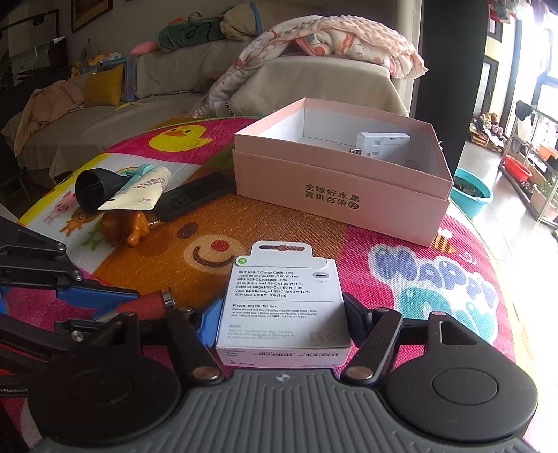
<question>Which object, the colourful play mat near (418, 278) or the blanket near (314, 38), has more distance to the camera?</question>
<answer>My answer is the blanket.</answer>
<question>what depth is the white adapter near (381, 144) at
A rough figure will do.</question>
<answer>That's 30 cm.</answer>
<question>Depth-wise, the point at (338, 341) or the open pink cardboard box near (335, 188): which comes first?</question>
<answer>I'd say the point at (338, 341).</answer>
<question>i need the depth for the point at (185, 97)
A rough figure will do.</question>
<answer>I'd say 98 cm.</answer>
